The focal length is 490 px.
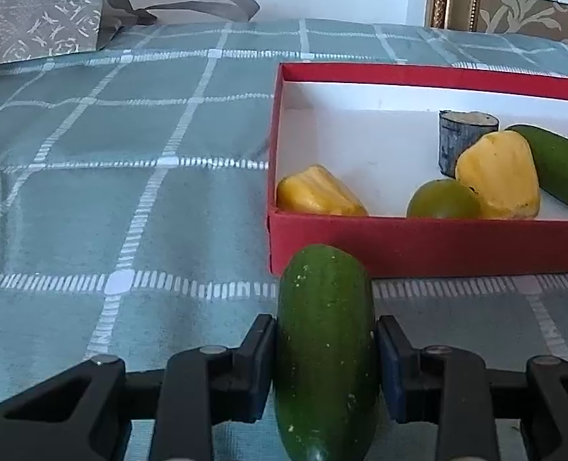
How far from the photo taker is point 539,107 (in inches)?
13.70

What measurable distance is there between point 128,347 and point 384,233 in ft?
0.358

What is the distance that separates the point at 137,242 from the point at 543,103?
32.0cm

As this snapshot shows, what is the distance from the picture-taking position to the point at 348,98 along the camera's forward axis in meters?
0.350

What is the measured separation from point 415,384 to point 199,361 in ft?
0.147

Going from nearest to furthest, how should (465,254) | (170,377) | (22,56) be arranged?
1. (170,377)
2. (465,254)
3. (22,56)

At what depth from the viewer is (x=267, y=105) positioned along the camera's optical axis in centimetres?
36.7

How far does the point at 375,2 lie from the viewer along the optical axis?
2.444ft

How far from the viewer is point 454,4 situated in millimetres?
652

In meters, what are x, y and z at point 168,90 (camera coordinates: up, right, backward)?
(0.115, -0.097, -0.393)

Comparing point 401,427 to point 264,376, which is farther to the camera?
point 401,427

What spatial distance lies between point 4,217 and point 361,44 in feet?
1.364

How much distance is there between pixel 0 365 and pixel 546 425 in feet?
0.607

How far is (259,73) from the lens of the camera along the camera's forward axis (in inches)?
16.76

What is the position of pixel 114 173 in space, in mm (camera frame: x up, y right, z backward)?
(33, -102, -283)

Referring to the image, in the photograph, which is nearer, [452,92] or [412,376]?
[412,376]

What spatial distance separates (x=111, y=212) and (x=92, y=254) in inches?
1.31

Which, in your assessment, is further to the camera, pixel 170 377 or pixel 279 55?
pixel 279 55

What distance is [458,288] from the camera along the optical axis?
8.09 inches

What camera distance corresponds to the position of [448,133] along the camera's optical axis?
262 mm

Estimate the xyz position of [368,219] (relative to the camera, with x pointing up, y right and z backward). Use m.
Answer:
(0.004, 0.033, -0.191)

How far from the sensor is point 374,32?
560 millimetres

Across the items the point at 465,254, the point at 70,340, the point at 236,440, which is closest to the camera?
the point at 236,440
